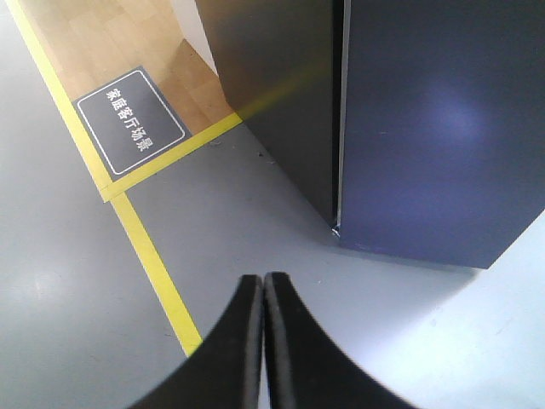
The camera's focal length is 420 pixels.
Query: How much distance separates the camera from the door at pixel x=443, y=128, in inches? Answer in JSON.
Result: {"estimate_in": 25.1}
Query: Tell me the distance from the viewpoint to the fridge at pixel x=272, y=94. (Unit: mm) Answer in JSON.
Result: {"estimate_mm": 936}
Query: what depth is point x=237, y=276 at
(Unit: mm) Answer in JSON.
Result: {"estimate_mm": 1152}
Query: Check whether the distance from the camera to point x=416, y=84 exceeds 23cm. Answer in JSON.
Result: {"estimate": true}
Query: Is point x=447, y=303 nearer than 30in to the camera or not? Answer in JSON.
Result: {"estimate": false}
